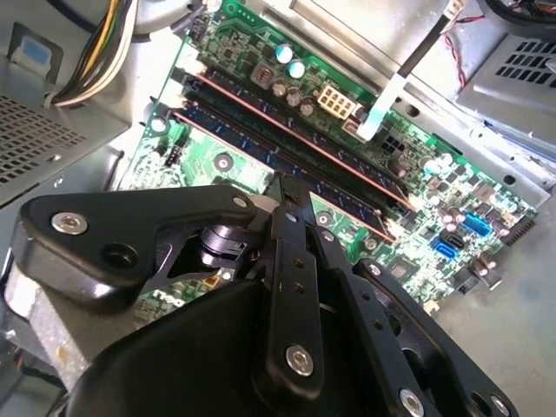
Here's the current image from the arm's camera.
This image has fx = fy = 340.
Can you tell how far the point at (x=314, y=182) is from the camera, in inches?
7.6 inches

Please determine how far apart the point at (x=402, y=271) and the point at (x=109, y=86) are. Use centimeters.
22.9 centimeters

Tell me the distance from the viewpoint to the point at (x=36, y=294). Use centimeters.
6.6 centimeters

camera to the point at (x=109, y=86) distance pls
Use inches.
7.9 inches

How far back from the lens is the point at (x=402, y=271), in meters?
0.250 meters

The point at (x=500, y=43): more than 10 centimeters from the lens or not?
Yes

